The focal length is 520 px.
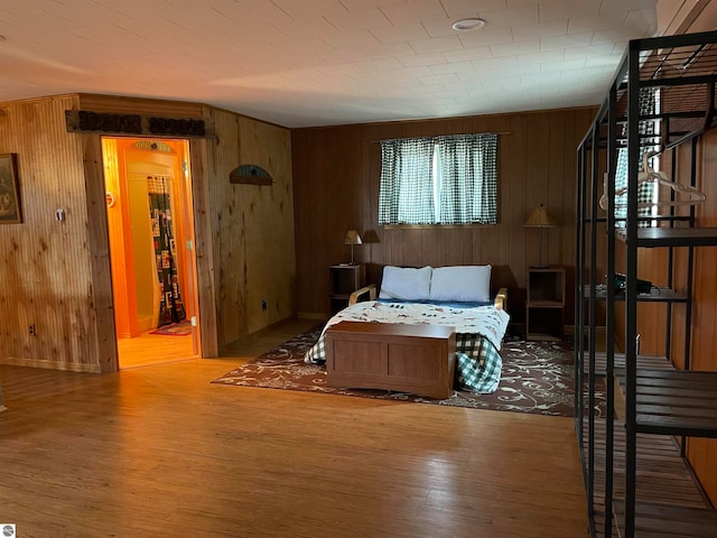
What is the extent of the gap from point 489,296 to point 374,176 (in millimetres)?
2033

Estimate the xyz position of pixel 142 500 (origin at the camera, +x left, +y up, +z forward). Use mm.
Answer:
(1086, -1165, 2604)

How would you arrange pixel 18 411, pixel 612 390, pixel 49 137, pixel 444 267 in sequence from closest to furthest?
pixel 612 390, pixel 18 411, pixel 49 137, pixel 444 267

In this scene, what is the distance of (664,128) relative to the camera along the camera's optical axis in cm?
276

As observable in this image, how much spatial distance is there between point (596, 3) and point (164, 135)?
11.9 ft

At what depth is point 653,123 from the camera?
3.60 m

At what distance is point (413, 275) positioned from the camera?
6.02 m

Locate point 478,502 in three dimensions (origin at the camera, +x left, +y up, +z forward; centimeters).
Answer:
(-59, -115, 254)

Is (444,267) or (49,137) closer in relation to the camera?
(49,137)

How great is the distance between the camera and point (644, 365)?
2.69 meters

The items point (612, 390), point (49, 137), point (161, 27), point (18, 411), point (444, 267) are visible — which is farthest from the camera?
point (444, 267)

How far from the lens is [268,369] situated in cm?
471

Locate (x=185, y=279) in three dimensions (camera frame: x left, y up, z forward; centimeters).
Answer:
(237, -15, 707)

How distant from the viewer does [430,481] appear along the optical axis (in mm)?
2738

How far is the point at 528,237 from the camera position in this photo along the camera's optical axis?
5891mm

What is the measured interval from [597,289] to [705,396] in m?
0.84

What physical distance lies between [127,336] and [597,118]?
5.76 meters

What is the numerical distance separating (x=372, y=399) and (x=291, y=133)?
13.2ft

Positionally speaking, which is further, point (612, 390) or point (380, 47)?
point (380, 47)

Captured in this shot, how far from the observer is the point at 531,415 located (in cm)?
355

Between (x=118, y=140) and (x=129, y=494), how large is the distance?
444cm

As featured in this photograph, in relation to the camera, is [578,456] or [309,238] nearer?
[578,456]

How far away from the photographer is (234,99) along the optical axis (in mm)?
4777
